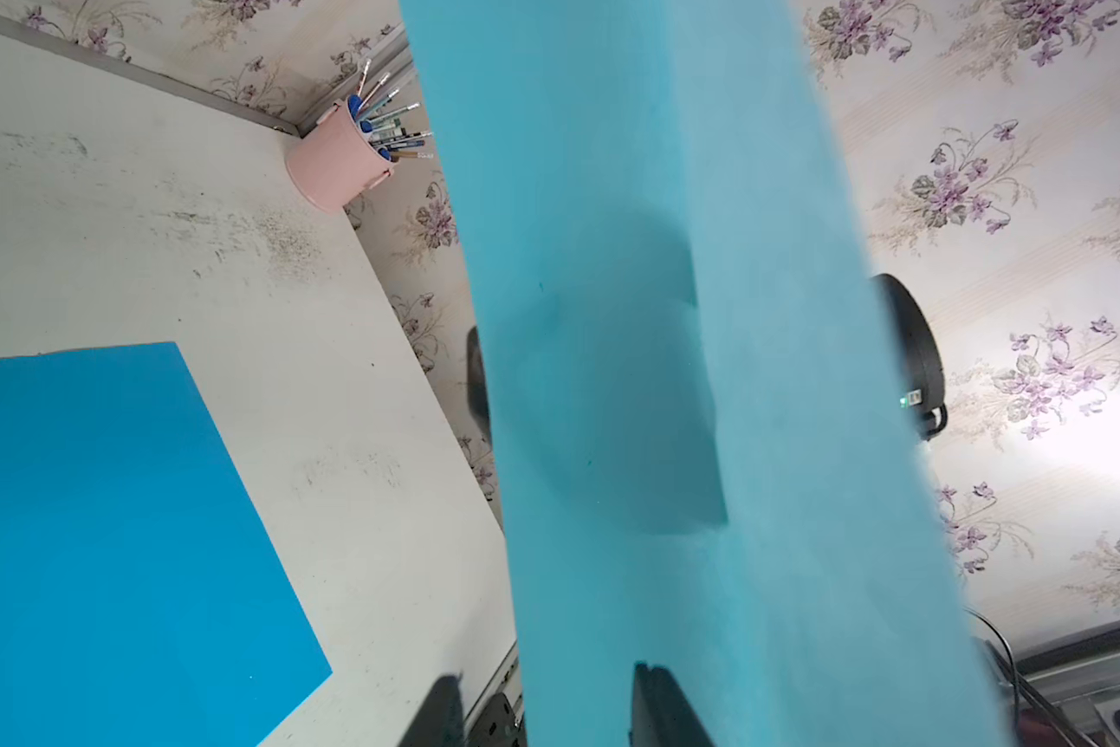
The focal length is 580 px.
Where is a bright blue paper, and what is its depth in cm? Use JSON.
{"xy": [126, 643], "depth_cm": 37.6}
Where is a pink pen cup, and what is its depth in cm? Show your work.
Position in the image: (333, 166)
Edge pixels: (299, 189), (364, 138)
Span in pixels = √((364 − 299)² + (189 − 138)²) = 83 px
Real span ≈ 11.3 cm
Depth = focal length × real span ÷ span in pixels = 580 × 11.3 ÷ 83 = 79.0 cm
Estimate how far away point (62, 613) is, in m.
0.354
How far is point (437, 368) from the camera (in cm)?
89.0
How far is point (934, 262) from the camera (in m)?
0.692
